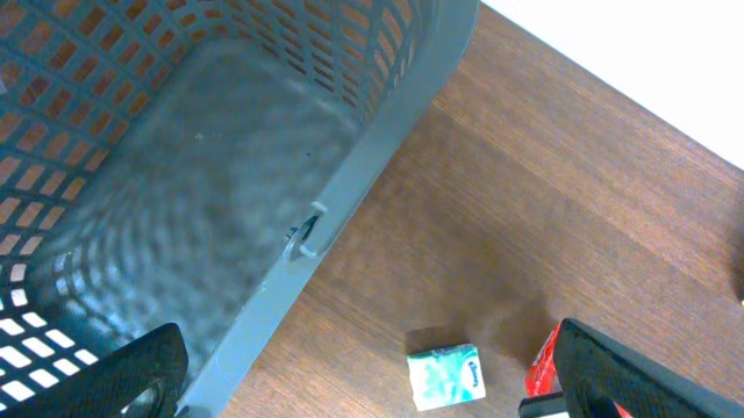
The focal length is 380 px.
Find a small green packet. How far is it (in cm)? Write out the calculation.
Pixel: (445, 367)
Edges: (412, 383), (480, 369)
Apparent size = √((480 − 412)² + (383 − 369)²) = 69 px
Real size ≈ 7.4 cm
Distance = focal length × real size ÷ apparent size = 380 × 7.4 ÷ 69 = 40.8 cm
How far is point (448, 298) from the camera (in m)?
0.433
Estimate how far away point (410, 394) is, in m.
0.422
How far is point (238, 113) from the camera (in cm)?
41.7
